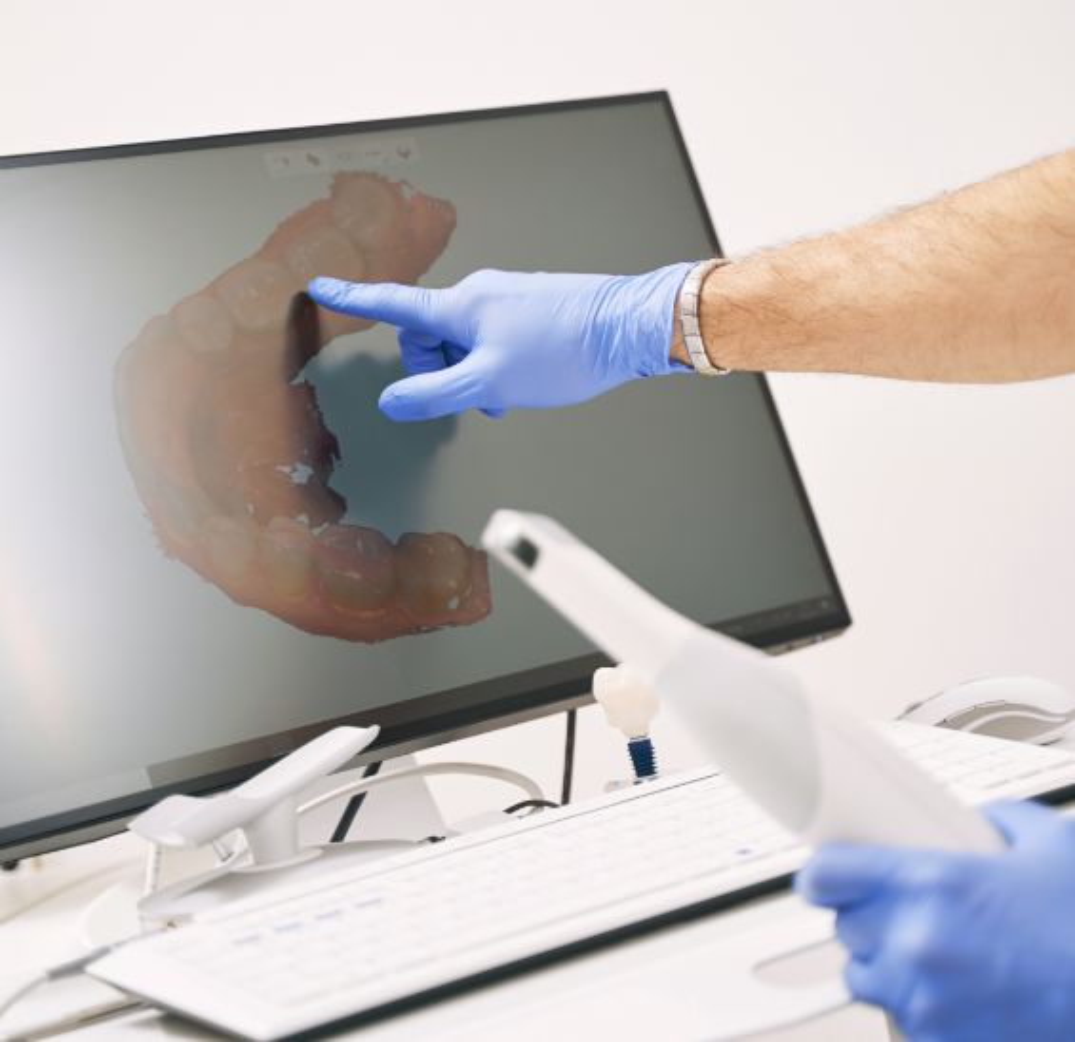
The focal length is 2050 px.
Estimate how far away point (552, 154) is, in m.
1.124
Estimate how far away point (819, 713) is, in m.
0.679
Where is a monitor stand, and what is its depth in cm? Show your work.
Position in the image: (318, 826)
Opposite edges: (78, 928), (432, 799)
Apparent size = √((432 − 78)² + (928 − 799)²) = 377 px
Real size ≈ 19.7 cm
Depth = focal length × real size / apparent size = 2050 × 19.7 / 377 = 107.1 cm
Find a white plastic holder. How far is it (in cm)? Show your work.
Position in the image: (255, 805)
Opposite edges: (160, 845), (377, 733)
Apparent size = √((377 − 160)² + (845 − 733)²) = 244 px
Real size ≈ 11.2 cm
Depth = focal length × real size / apparent size = 2050 × 11.2 / 244 = 94.1 cm
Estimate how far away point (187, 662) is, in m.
0.990
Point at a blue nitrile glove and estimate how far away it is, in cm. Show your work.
Position in the image: (516, 339)
Opposite edges: (322, 305), (668, 331)
Apparent size = √((668 − 322)² + (331 − 305)²) = 347 px
Real size ≈ 18.8 cm
Depth = focal length × real size / apparent size = 2050 × 18.8 / 347 = 111.1 cm
